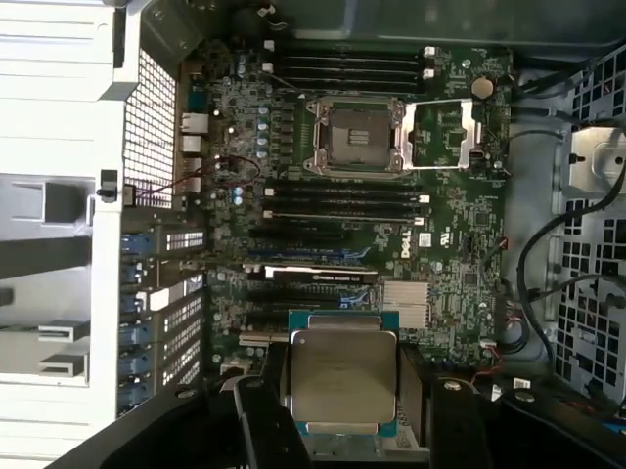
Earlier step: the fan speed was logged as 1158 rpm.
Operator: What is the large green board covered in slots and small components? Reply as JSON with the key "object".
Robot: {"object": "motherboard"}
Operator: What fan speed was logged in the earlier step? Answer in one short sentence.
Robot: The logged fan speed was 1158 rpm.
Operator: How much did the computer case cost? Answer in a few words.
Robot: Can't tell from the photo.
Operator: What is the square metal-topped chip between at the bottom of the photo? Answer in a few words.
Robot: The black gripper fingers
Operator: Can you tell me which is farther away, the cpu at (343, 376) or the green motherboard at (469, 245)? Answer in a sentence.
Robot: Between the cpu at (343, 376) and the green motherboard at (469, 245), the more distant from the lens is the green motherboard.
